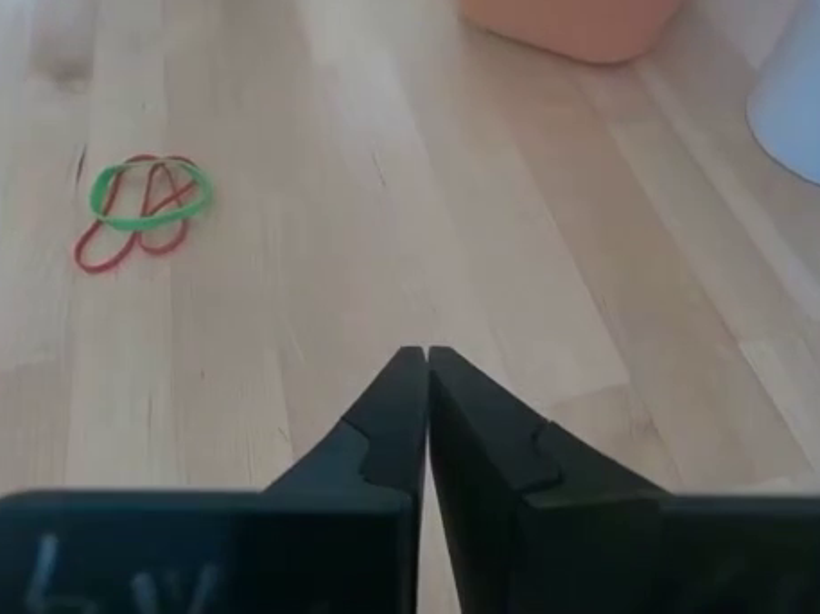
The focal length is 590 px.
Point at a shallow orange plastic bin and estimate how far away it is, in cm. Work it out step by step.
Pixel: (593, 13)
Edge pixels: (463, 15), (673, 15)
Size in the image = 673 - 463 = 210 px
Physical size ~ 11.3 cm
Depth = focal length * physical size / size in the image = 590 * 11.3 / 210 = 31.7 cm
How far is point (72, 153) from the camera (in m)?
0.340
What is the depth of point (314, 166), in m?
0.315
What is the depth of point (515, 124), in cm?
31.6
